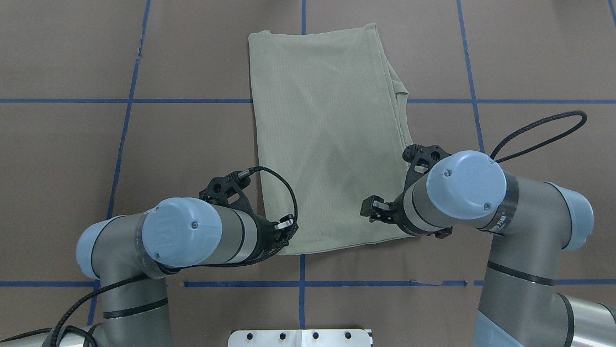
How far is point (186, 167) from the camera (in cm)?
83.8
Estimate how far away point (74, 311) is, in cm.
73.4
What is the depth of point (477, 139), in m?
0.866
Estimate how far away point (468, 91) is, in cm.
90.9
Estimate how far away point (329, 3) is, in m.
1.001
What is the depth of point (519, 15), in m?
0.989
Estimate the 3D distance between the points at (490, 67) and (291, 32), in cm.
49.5
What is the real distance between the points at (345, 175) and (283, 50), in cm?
34.0
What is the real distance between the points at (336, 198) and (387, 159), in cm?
14.2
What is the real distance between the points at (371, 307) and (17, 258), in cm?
70.2
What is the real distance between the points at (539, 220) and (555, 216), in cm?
1.9
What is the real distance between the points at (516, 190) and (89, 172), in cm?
81.1
